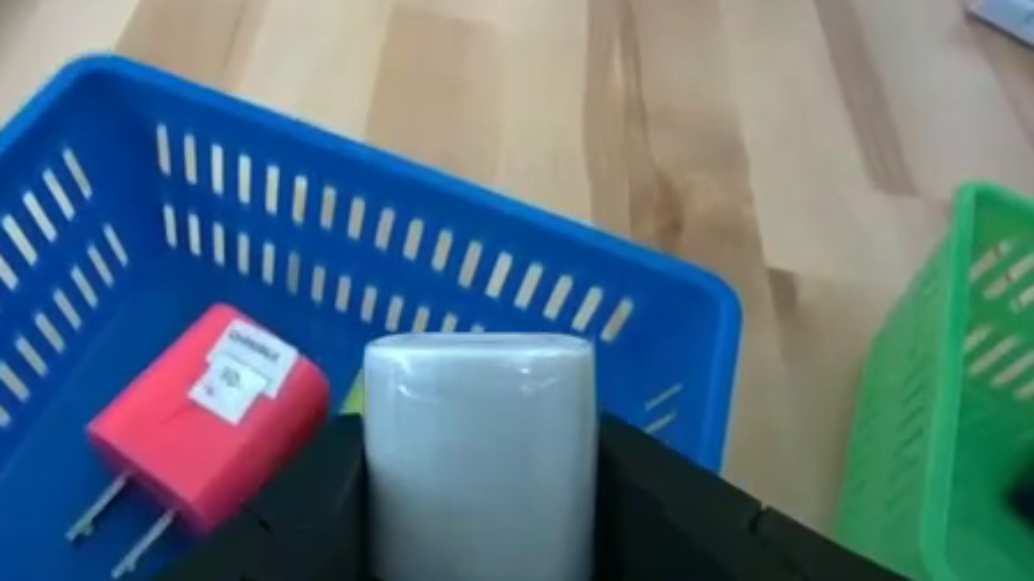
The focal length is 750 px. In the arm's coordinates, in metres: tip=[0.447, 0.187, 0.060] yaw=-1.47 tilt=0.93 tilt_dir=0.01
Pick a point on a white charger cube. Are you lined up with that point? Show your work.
White charger cube: at (478, 457)
Going straight down, the gripper lands at: (482, 441)
Error right in the image ≈ -0.005 m
Error up in the image ≈ -0.013 m
Image right, in the arm's axes = (cos(yaw), sin(yaw)) = (cos(-1.47), sin(-1.47)) = (0.101, -0.995)
Image up, in the arm's axes = (-sin(yaw), cos(yaw)) = (0.995, 0.101)
Move = error right · image right + error up · image up = -0.005 · (0.101, -0.995) + (-0.013) · (0.995, 0.101) = (-0.013, 0.004) m
Target = tip + move = (0.447, 0.187) + (-0.013, 0.004) = (0.434, 0.191) m
Length of the move = √((-0.013)² + 0.004²) = 0.014 m
Lined up (within 0.02 m)? 0.014 < 0.02, so yes
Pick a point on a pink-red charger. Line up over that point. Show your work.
Pink-red charger: at (199, 425)
Going straight down, the gripper lands at: (482, 441)
Error right in the image ≈ -0.048 m
Error up in the image ≈ 0.016 m
Image right, in the arm's axes = (cos(yaw), sin(yaw)) = (cos(-1.47), sin(-1.47)) = (0.101, -0.995)
Image up, in the arm's axes = (-sin(yaw), cos(yaw)) = (0.995, 0.101)
Move = error right · image right + error up · image up = -0.048 · (0.101, -0.995) + 0.016 · (0.995, 0.101) = (0.011, 0.049) m
Target = tip + move = (0.447, 0.187) + (0.011, 0.049) = (0.458, 0.236) m
Length of the move = √(0.011² + 0.049²) = 0.050 m
Lined up already (within 0.02 m)? 0.050 ≥ 0.02, so no
